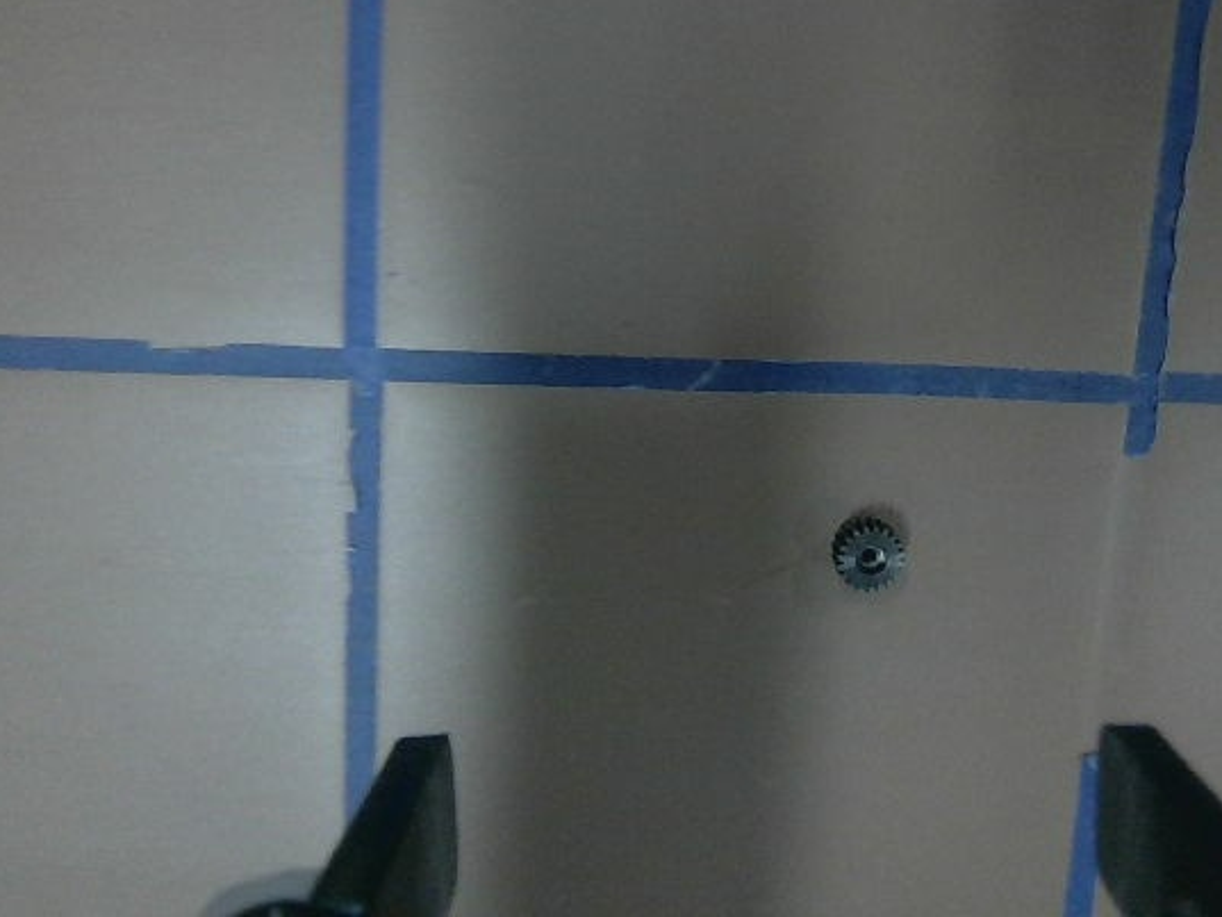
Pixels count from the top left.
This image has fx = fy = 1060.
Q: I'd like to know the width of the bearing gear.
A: ~0.9 in
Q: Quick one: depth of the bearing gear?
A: ~13.1 in
